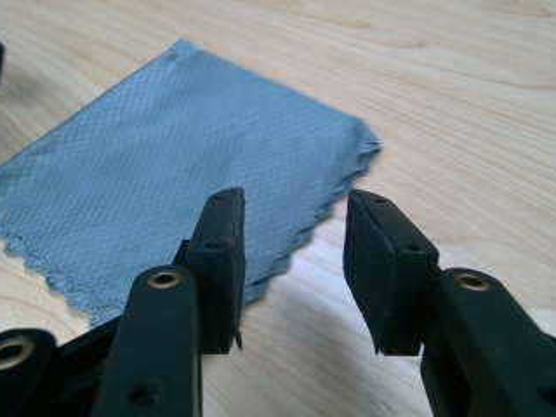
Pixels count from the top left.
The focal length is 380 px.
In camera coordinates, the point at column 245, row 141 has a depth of 16.7 centimetres.
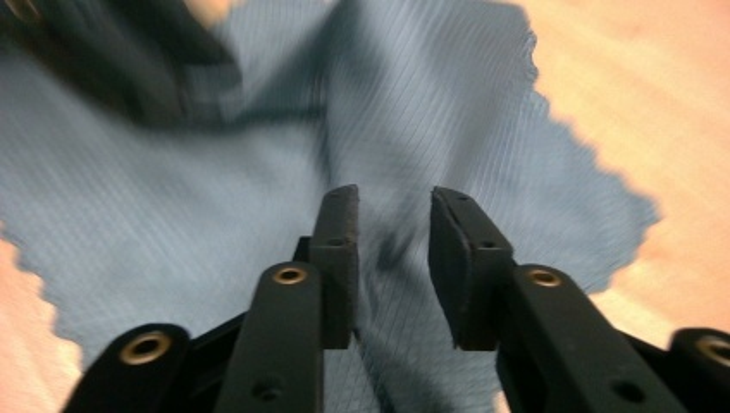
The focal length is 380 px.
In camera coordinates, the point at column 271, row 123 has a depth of 11.8 centimetres.
